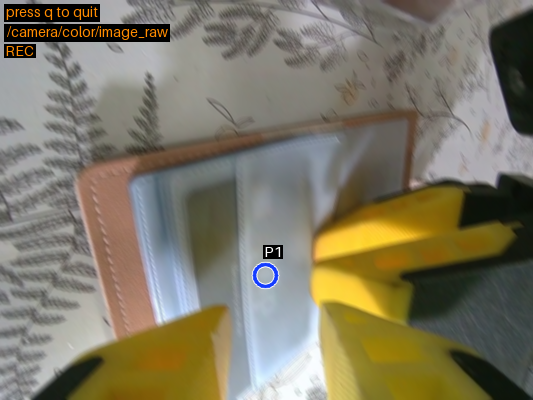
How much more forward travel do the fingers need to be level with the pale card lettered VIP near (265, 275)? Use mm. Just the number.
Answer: 27
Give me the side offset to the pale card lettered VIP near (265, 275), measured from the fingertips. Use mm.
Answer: left: 3
